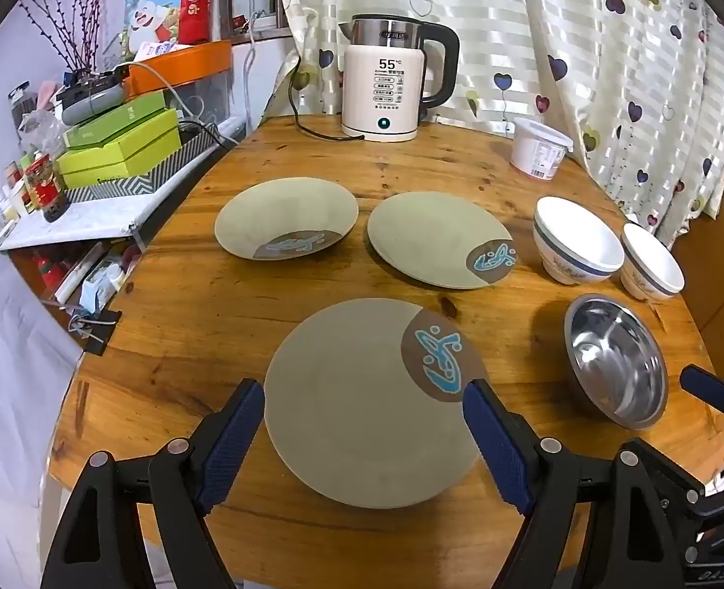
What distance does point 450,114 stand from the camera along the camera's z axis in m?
0.59

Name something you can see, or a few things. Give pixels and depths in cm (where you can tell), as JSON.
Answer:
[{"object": "electric kettle", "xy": [388, 79], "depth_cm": 40.5}, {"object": "cluttered shelf", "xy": [66, 222]}, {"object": "striped curtain", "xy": [585, 59]}, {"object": "round wooden table", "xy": [225, 317], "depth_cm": 23.4}]

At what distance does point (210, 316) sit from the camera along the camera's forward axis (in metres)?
0.23

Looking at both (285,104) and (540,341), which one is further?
(285,104)

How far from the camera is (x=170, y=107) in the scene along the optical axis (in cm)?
42.8

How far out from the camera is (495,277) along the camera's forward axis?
24.8 cm

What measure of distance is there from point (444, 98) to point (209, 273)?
50.8 centimetres

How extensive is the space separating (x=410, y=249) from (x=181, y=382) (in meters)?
0.23

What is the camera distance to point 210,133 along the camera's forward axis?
47.6 centimetres

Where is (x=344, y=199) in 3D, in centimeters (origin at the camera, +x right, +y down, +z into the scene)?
(-1.9, -10.3, 31.9)

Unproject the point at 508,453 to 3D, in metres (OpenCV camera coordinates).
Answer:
(0.042, 0.045, 0.071)

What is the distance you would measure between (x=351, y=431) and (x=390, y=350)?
6.6 cm

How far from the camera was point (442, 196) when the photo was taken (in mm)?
333

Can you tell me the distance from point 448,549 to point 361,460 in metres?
0.08

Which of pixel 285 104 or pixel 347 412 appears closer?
pixel 347 412

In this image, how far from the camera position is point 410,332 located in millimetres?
222

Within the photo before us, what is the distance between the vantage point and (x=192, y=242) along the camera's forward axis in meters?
0.29

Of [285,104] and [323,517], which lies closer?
[323,517]
